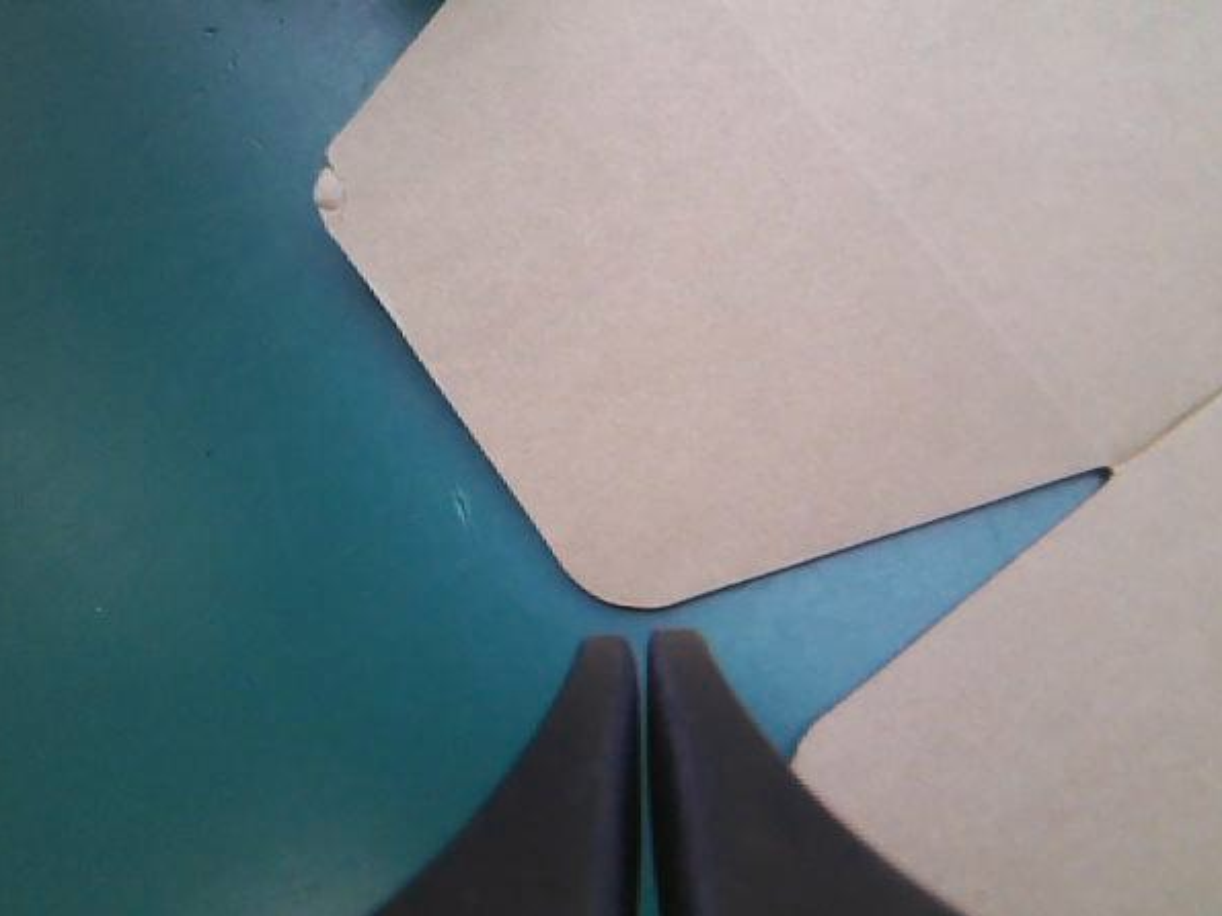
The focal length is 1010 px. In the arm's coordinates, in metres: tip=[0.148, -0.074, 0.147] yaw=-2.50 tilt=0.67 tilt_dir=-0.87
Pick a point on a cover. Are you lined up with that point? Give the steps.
Cover: at (668, 350)
Going straight down, the gripper lands at: (660, 727)
Gap right in the image: about 0.005 m
Gap up in the image: about 0.076 m
Image right, in the arm's axes = (cos(yaw), sin(yaw)) = (cos(-2.50), sin(-2.50)) = (-0.801, -0.598)
Image up, in the arm's axes = (-sin(yaw), cos(yaw)) = (0.598, -0.801)
Move = gap right * image right + gap up * image up = 0.005 * (-0.801, -0.598) + 0.076 * (0.598, -0.801) = (0.041, -0.064) m
Goal = tip + move = (0.148, -0.074) + (0.041, -0.064) = (0.189, -0.138) m
Length of the move = sqrt(0.041^2 + (-0.064)^2) = 0.076 m
Lined up (within 0.02 m)? 0.076 >= 0.02, so no
